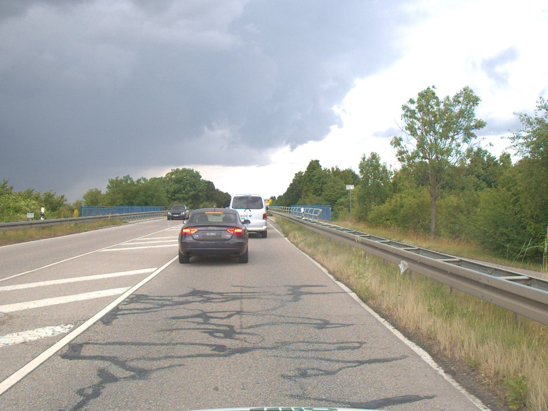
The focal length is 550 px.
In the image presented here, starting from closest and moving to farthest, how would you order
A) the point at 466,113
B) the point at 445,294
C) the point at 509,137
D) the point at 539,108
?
the point at 445,294
the point at 539,108
the point at 509,137
the point at 466,113

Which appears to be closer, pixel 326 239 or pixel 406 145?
pixel 326 239

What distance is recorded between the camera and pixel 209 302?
8.66 metres

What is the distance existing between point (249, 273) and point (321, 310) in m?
4.39

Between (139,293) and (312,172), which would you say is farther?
(312,172)

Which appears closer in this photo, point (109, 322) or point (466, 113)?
point (109, 322)

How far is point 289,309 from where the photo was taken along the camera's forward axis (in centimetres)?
817

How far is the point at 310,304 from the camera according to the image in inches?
342

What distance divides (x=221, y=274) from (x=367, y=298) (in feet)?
14.4

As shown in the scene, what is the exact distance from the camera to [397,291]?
8367 mm

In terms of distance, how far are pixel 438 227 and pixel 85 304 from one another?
704 inches

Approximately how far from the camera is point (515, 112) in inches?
539

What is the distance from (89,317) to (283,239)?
1743cm

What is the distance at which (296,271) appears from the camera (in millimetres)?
12747

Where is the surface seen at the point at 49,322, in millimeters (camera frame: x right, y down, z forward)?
(-2911, 1451, 7132)

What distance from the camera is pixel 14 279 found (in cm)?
1132

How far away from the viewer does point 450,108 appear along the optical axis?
22616 mm

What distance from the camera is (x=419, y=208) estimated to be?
27.2 meters

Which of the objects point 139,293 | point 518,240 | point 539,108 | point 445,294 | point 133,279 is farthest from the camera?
point 518,240

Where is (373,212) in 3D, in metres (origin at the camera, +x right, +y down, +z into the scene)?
(5.99, 0.40, 33.32)

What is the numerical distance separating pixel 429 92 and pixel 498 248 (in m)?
9.33

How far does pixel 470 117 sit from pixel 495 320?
1744cm

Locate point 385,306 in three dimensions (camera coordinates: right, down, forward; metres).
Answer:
(1.64, 1.43, 8.21)
